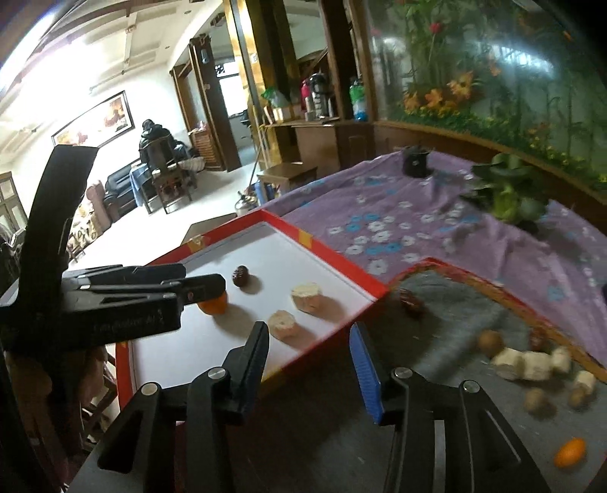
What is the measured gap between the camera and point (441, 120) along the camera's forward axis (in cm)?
92.9

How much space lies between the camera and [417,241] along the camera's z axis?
0.954 feet

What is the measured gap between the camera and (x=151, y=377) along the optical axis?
18.3 cm

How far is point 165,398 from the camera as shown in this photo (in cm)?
6.2

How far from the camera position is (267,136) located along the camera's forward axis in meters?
1.909

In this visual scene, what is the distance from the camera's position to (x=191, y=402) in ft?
0.190

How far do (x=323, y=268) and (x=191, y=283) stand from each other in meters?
0.164

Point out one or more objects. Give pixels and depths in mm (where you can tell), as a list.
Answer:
- grey mat (455, 303): 202 mm
- date (412, 302): 203 mm
- potted plant (507, 190)
- small orange fruit (569, 453)

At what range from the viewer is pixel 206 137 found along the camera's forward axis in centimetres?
326.8

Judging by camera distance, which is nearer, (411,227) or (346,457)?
(346,457)

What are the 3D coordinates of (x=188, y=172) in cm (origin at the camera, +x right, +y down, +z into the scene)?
(-174.8, -143.9, 294.8)

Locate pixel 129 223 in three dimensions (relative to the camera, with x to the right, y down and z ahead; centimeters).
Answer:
(-273.2, -70.9, 279.7)

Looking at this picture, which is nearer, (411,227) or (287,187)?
(411,227)

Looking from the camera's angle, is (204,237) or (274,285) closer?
(274,285)

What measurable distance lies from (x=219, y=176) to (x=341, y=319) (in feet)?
12.369

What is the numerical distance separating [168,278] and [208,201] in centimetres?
276.6

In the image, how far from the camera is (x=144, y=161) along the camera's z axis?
7.224ft

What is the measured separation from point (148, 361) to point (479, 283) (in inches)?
14.67
